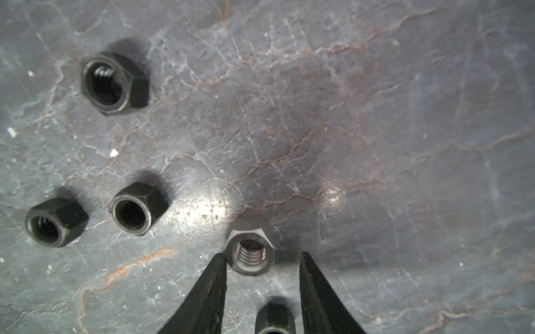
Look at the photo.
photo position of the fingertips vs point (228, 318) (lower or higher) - higher
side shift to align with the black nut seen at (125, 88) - 2.0 inches to the left
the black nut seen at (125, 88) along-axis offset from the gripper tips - 0.6 inches
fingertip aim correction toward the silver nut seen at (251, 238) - 0.2 inches to the left / 0.7 inches up
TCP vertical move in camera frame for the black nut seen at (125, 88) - up
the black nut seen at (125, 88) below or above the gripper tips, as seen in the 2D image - above
